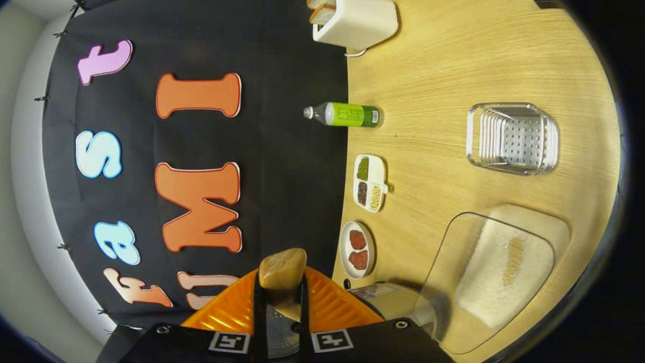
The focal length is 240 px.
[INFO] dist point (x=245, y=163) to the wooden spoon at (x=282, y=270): 27.2 in
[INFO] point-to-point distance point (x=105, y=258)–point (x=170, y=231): 16.7 in
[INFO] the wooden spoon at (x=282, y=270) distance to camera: 4.2 in
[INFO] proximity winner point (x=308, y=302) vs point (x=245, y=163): Point (x=308, y=302)
